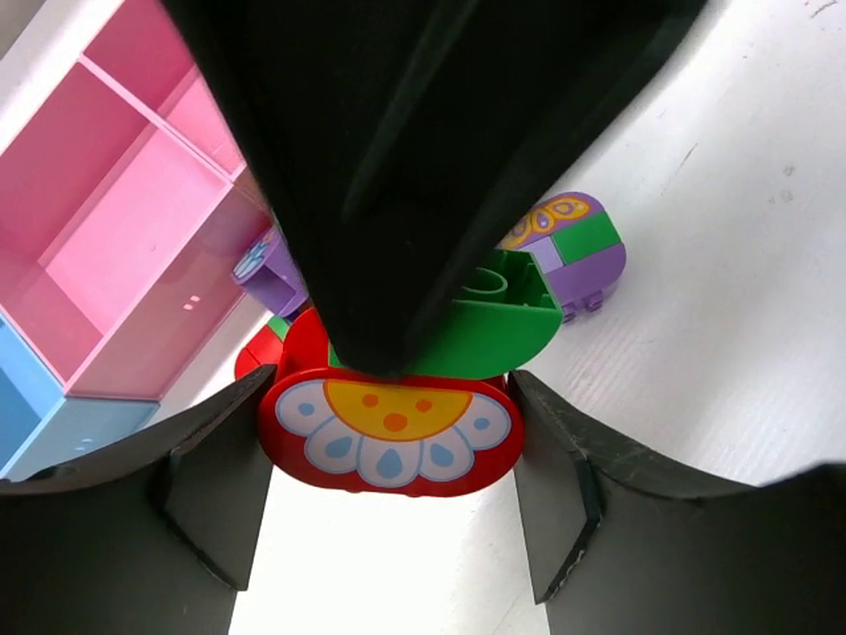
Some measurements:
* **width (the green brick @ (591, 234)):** 0.7 in.
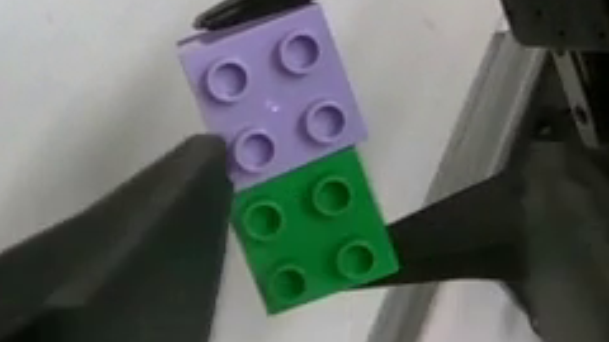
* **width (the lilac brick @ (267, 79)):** 1.2 in.
